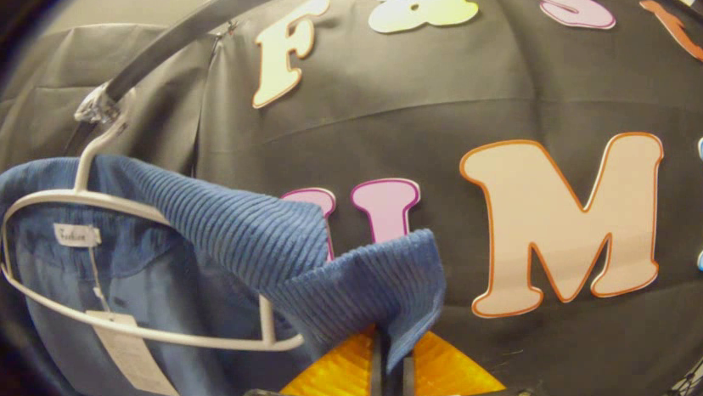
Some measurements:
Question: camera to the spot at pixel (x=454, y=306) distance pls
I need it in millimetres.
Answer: About 393 mm from the camera.

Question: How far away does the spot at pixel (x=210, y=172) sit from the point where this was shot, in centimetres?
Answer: Depth: 66.2 cm.

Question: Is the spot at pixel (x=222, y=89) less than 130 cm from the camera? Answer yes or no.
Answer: Yes

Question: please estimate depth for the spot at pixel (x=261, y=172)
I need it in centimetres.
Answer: Somewhere near 58.0 cm.

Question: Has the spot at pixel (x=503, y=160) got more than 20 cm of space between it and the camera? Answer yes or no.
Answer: Yes

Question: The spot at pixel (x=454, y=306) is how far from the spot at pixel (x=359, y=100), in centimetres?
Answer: Roughly 44.3 cm in a straight line.

